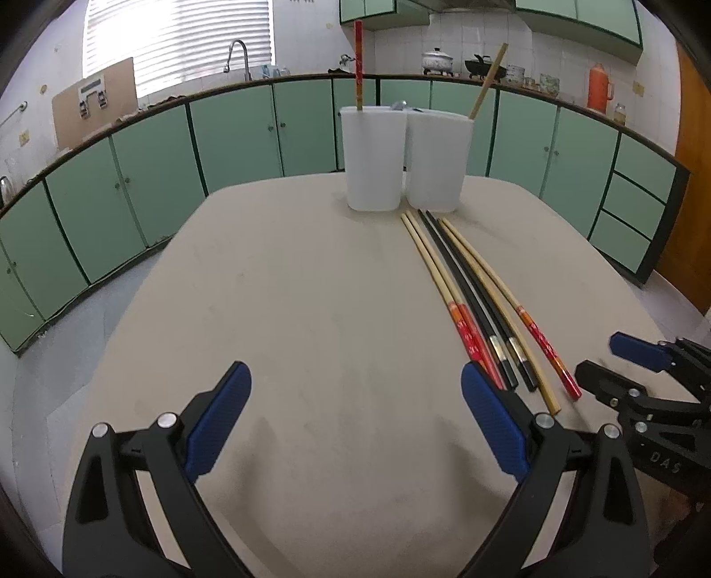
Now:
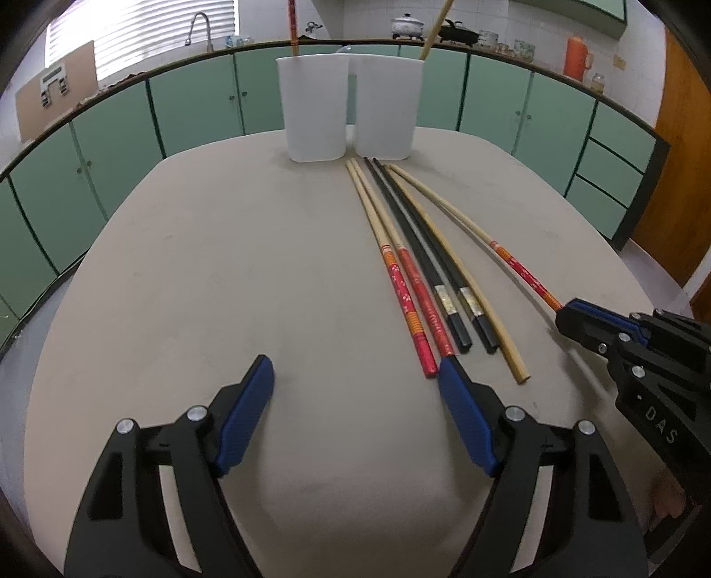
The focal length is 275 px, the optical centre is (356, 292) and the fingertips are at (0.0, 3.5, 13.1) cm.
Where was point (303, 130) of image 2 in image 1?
[364, 181]
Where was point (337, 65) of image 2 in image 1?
[397, 122]
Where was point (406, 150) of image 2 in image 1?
[454, 203]
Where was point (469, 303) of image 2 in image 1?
[516, 350]
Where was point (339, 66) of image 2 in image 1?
[398, 124]
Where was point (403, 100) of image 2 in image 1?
[455, 157]
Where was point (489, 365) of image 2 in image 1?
[529, 399]
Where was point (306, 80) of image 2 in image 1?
[369, 135]
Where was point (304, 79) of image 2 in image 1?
[367, 134]
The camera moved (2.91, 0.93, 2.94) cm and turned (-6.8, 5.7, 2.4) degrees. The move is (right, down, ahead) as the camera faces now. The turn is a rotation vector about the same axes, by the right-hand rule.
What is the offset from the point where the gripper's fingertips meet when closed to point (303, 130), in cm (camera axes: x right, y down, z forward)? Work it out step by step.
Same point in image 1: (364, 181)
Lens distortion: too large to triangulate
Estimated depth: about 24.0 cm
Right of the camera: about -5.4 cm
Down from the camera: about -16.6 cm
From the fingertips = (right, down, depth) - fingertips = (-5.4, -16.6, 24.0) - (0.0, 3.5, 13.1) = (-5.4, -20.1, 10.9) cm
Between the fingers? no
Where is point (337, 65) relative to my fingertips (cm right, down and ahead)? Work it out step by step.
Same point in image 1: (397, 122)
Lens distortion: too large to triangulate
Estimated depth: about 18.7 cm
Right of the camera: about -1.8 cm
Down from the camera: about -20.9 cm
From the fingertips = (right, down, depth) - fingertips = (-1.8, -20.9, 18.7) - (0.0, 3.5, 13.1) = (-1.8, -24.4, 5.6) cm
Between the fingers? no
